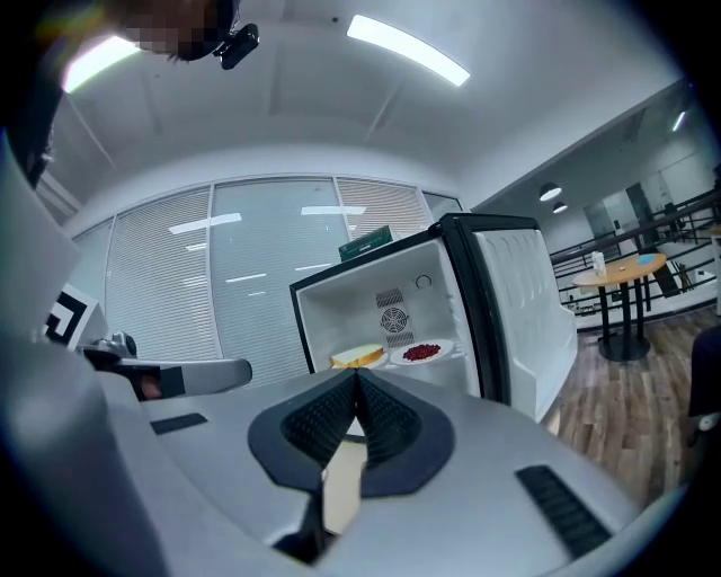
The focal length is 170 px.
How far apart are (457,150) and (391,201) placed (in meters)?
1.746

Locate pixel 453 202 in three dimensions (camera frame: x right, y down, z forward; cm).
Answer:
(143.9, -131.8, 227.1)

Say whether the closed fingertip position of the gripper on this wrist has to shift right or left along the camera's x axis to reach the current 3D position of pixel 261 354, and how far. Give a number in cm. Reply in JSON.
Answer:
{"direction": "left", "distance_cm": 64.6}

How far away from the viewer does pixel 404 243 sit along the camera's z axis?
32.8cm

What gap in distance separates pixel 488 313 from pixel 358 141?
7.968 feet

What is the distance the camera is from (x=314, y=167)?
4.800 feet

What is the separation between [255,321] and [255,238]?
62.0 cm

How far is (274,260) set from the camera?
1168mm

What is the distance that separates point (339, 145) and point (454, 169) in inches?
74.45

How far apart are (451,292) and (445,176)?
286.3 cm

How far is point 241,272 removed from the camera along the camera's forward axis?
41.88 inches

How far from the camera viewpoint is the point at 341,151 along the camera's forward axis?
5.339 ft

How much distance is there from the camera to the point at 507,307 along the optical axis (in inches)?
9.11

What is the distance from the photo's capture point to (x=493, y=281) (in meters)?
0.235

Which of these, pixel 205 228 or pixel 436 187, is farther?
pixel 436 187

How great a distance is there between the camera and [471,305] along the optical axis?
253 mm

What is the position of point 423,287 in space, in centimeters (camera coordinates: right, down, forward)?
(19.5, 0.0, 50.8)

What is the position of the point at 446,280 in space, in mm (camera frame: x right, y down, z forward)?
(170, -15, 313)

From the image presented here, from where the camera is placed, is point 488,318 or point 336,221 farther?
point 336,221

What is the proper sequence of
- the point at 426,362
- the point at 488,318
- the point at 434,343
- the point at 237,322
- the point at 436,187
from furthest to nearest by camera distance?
the point at 436,187 > the point at 237,322 > the point at 434,343 > the point at 426,362 > the point at 488,318

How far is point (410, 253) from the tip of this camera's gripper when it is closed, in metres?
0.281

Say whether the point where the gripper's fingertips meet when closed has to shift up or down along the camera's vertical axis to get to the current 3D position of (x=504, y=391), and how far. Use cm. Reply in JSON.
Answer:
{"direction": "down", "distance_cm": 12.5}

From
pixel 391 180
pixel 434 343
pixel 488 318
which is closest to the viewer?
pixel 488 318

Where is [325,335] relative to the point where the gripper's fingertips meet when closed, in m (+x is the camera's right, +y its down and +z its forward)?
(-0.096, 0.088, 0.383)

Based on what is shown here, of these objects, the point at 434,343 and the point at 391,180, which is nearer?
the point at 434,343

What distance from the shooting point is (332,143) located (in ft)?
5.286

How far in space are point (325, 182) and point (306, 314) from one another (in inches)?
59.40
